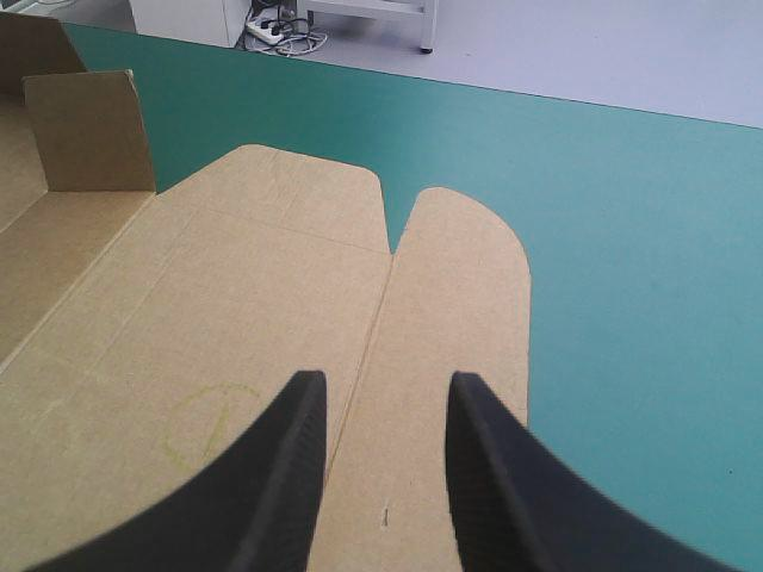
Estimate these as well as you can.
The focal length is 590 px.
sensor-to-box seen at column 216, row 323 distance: 12.5 inches
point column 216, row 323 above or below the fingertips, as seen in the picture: above
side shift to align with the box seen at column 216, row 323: left by 3.5 inches
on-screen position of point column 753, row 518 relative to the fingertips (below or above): below
